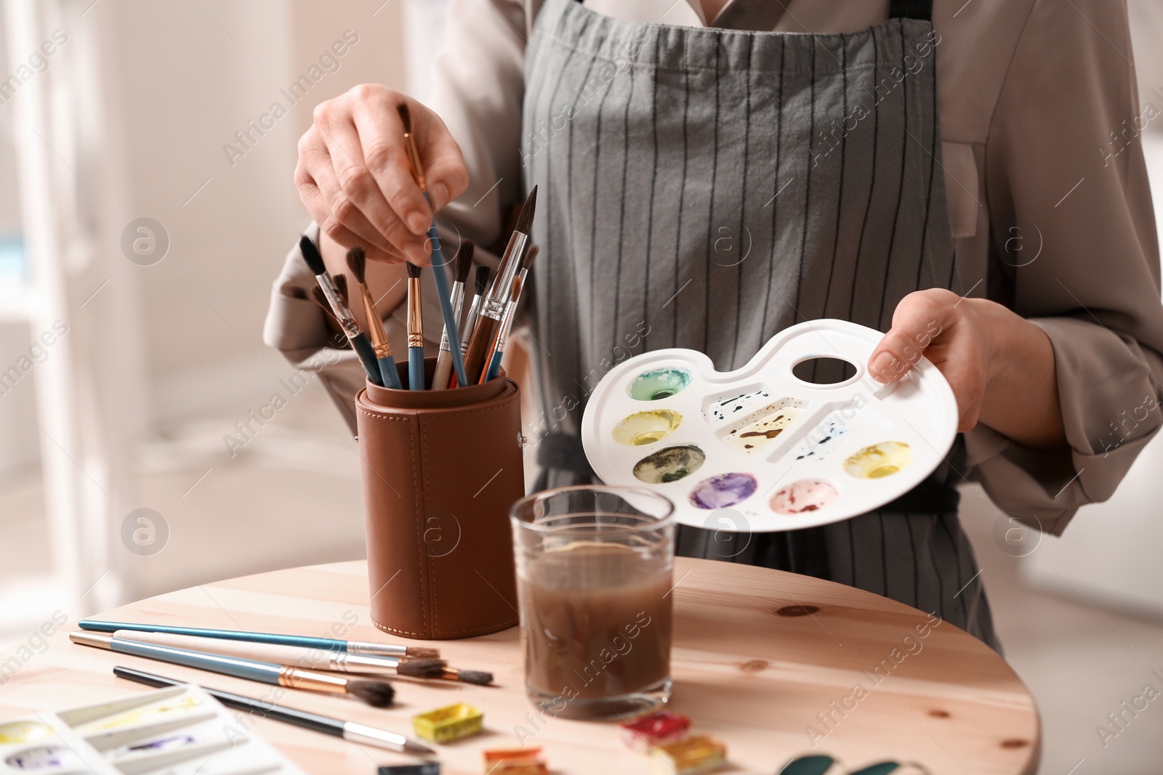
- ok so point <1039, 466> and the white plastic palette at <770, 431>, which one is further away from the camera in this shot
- point <1039, 466>
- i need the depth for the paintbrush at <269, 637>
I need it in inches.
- approximately 33.7 inches
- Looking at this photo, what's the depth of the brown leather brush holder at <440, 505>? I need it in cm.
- approximately 85.5 centimetres
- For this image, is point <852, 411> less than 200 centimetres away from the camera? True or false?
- true
